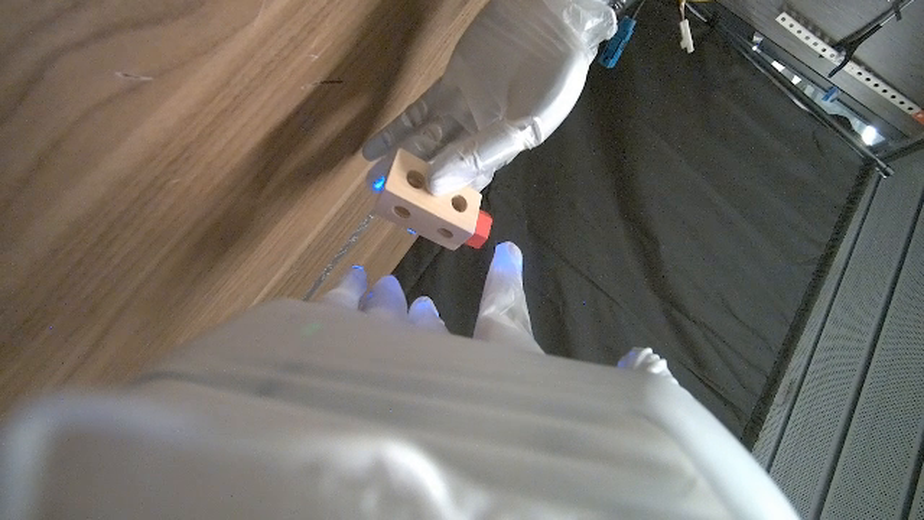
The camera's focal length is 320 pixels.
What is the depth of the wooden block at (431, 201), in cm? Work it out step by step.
True size ~ 5.9 cm
Edges: (387, 180), (475, 223)
Apparent size = sqrt((475 - 387)**2 + (223 - 180)**2) = 98 px
Distance = focal length * true size / apparent size = 320 * 5.9 / 98 = 19.3 cm
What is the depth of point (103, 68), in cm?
12.4
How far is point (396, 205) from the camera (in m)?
0.20
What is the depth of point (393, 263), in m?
0.64
